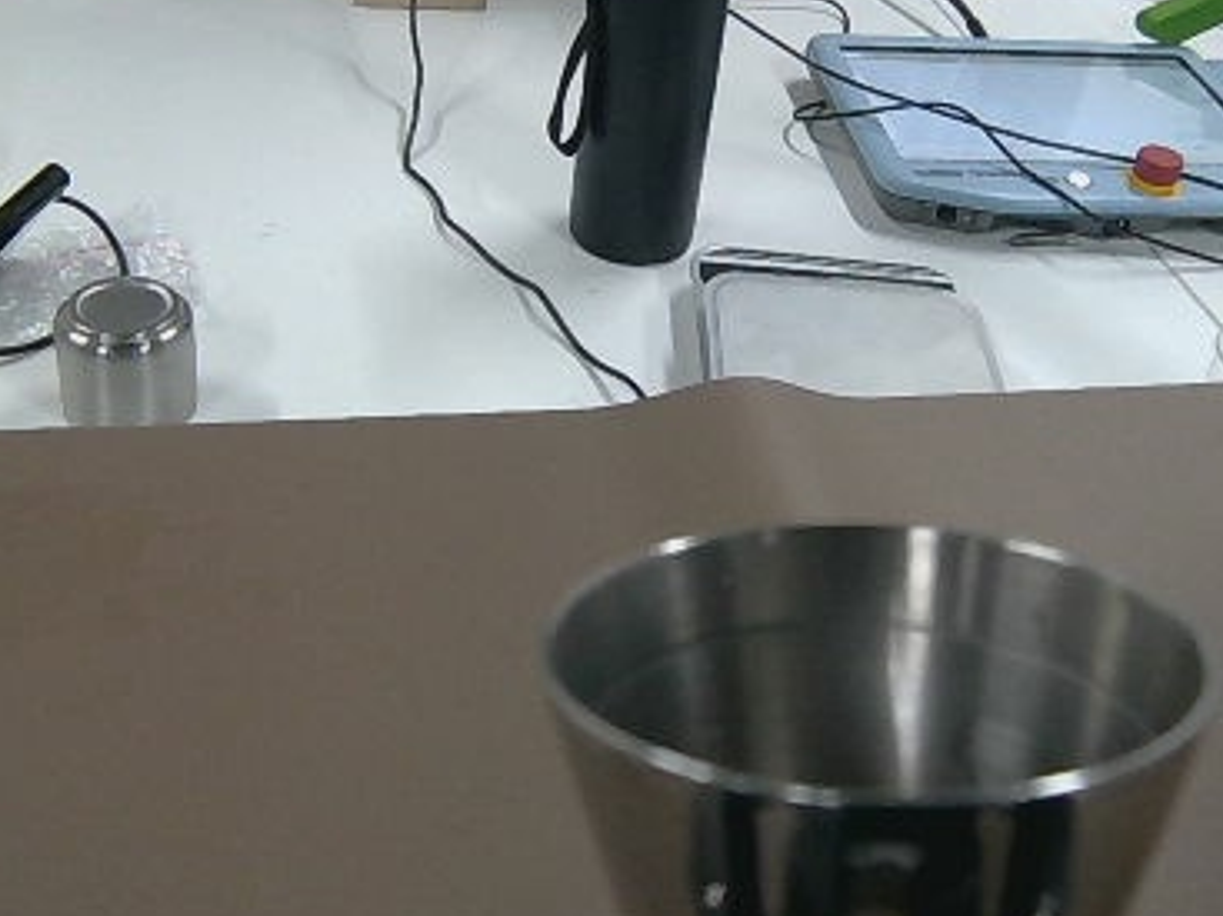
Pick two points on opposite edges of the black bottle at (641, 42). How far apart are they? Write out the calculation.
Real span ≈ 6.8 cm
Edges: (587, 34), (719, 54)
Span in pixels = √((719 − 587)² + (54 − 34)²) = 134 px
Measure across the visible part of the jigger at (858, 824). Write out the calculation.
Real span ≈ 8.5 cm
Edges: (591, 824), (1161, 824)
Span in pixels = 1161 − 591 = 570 px
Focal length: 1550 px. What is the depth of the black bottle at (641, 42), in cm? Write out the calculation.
Depth = focal length × real span ÷ span in pixels = 1550 × 6.8 ÷ 134 = 78.7 cm
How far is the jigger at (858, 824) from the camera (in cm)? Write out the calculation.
Depth = focal length × real span ÷ span in pixels = 1550 × 8.5 ÷ 570 = 23.1 cm
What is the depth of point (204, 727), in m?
0.427
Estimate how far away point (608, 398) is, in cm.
74.7
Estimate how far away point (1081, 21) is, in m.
1.192
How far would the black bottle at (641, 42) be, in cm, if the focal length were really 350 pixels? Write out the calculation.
Depth = focal length × real span ÷ span in pixels = 350 × 6.8 ÷ 134 = 17.8 cm
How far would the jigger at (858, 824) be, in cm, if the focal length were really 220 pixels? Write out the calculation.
Depth = focal length × real span ÷ span in pixels = 220 × 8.5 ÷ 570 = 3.3 cm
